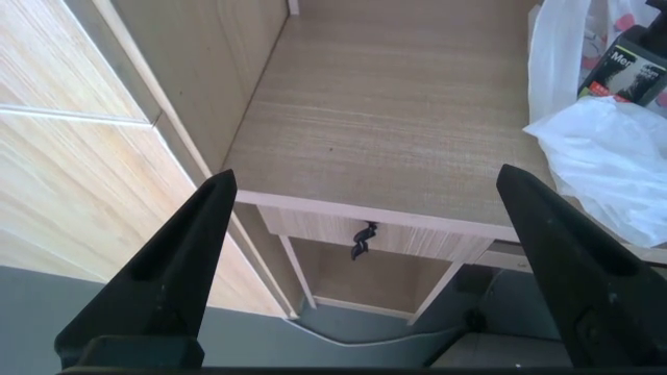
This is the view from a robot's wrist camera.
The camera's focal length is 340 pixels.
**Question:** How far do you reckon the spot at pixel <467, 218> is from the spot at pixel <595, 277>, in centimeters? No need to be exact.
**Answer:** 27 centimeters.

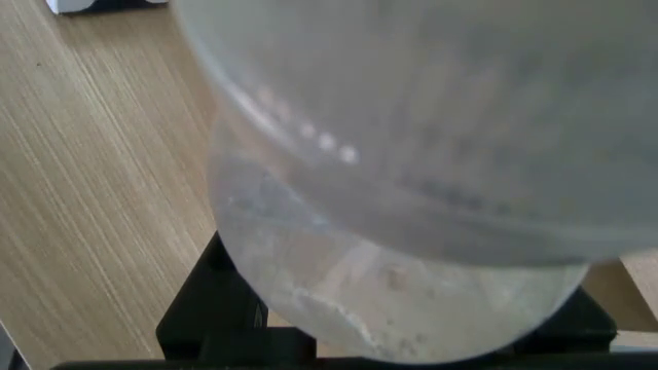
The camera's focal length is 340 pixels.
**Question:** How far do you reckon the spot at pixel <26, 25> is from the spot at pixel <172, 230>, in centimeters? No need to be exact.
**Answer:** 22 centimeters.

